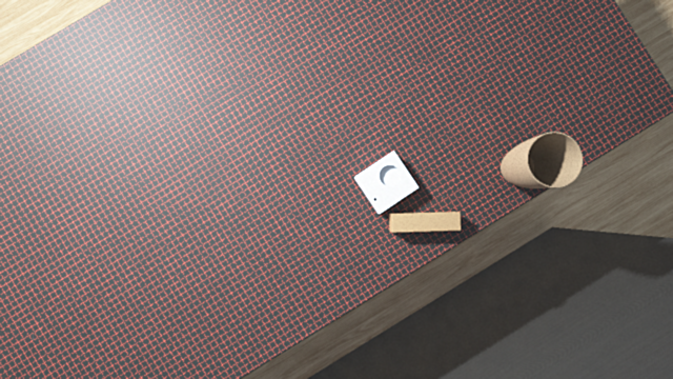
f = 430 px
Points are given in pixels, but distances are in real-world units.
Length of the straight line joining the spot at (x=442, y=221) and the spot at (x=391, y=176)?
5 in.
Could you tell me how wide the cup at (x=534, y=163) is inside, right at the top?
3 in.
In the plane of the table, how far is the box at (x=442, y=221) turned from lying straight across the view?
2°.
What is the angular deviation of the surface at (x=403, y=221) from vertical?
90°.
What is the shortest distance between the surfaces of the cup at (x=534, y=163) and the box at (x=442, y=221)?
4 in.
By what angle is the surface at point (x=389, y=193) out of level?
0°.
